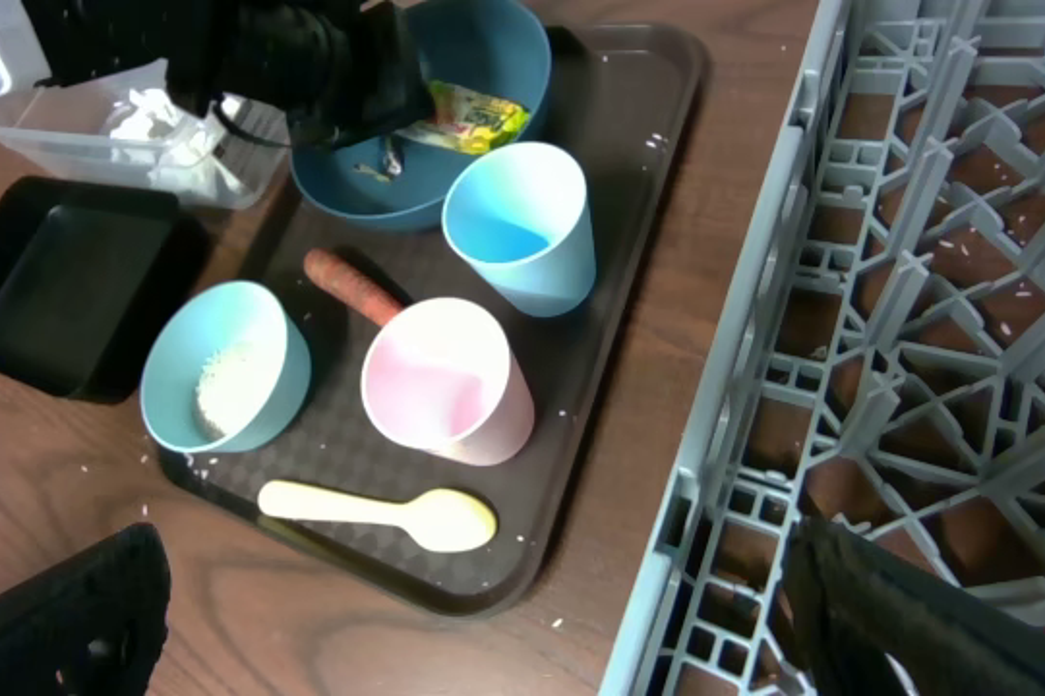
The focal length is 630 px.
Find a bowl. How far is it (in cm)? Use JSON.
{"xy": [231, 316], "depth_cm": 44.4}
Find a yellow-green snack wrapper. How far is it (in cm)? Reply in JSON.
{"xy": [477, 124], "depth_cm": 43.3}
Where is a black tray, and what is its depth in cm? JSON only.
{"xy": [627, 68], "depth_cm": 43.8}
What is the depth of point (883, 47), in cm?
35.7
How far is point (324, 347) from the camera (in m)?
0.441
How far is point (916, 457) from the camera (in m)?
0.278
